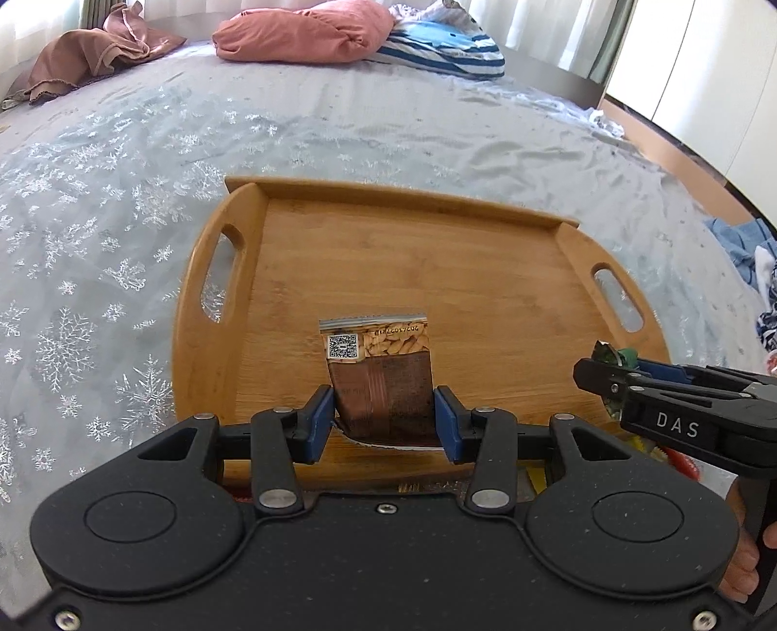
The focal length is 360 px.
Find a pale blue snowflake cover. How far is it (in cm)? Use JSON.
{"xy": [97, 218], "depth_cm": 24.3}
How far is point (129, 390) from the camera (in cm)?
16.3
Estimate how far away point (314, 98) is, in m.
0.556
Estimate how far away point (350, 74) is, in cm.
74.7
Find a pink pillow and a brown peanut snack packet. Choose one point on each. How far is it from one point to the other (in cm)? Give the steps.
Pink pillow: pixel (301, 32), depth ≈ 73.2 cm
Brown peanut snack packet: pixel (381, 376), depth ≈ 15.5 cm
Difference in the image plane ≈ 78.5 cm
Depth difference = 73.2 − 15.5 = 57.7 cm
Total distance = √(difference in the image plane² + depth difference²) = √(78.5² + 57.7²) = 97.4 cm
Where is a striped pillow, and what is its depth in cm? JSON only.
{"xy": [442, 46], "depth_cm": 96.1}
